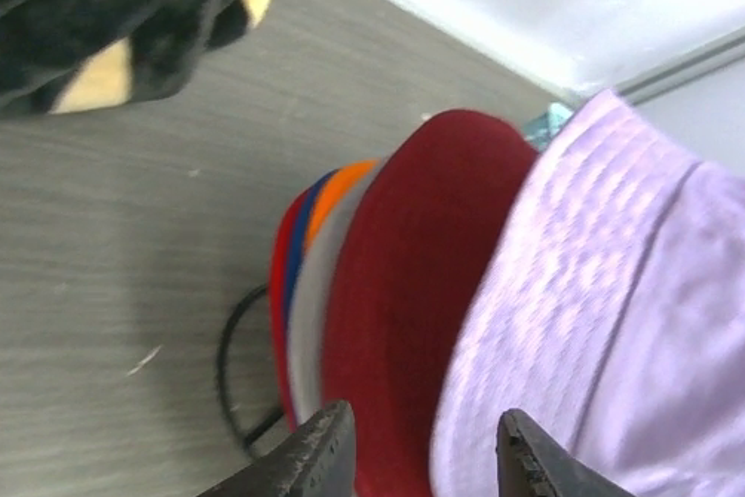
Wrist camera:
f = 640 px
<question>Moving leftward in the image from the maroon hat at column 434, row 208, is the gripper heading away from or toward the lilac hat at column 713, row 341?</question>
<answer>away from</answer>
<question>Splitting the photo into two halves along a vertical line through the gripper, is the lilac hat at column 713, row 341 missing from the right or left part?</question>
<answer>left</answer>
